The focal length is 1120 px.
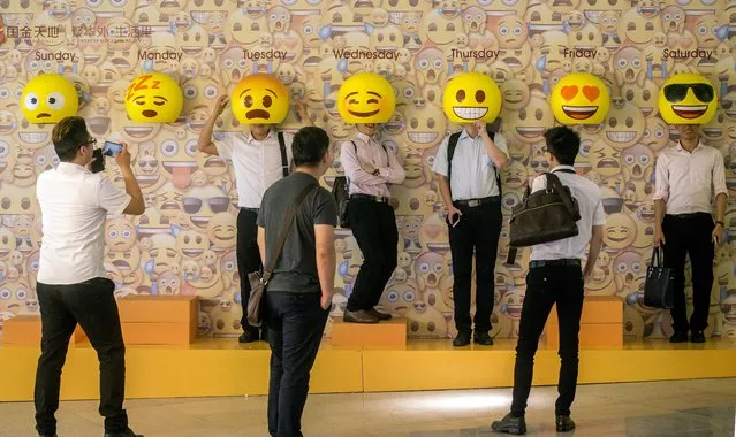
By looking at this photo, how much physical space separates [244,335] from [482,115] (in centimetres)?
242

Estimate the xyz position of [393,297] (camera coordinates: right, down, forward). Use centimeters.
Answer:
(20, 62, 877)

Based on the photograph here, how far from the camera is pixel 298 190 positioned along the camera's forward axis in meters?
5.51

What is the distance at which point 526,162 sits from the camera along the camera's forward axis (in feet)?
28.8

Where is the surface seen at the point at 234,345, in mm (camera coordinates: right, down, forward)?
(-989, 942, 8266)

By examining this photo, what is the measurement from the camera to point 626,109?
881cm

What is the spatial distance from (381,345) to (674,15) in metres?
3.46

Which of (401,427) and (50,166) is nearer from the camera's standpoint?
(401,427)

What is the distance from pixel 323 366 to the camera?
8.02m

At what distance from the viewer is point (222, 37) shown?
8641 millimetres

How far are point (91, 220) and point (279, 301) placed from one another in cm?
118

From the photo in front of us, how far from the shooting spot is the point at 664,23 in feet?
28.8

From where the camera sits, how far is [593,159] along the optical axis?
880 cm

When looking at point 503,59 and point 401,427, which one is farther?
point 503,59

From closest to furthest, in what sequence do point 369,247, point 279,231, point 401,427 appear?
1. point 279,231
2. point 401,427
3. point 369,247

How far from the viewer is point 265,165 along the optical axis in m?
8.29

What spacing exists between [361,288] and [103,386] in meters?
2.67

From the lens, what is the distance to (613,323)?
27.6ft

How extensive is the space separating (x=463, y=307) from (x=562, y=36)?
7.48 ft

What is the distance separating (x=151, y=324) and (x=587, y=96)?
3.66 m

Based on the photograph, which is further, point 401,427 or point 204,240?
point 204,240

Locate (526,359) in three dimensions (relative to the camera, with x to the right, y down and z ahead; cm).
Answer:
(91, 81, 640)

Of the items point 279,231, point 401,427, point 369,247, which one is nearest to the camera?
point 279,231
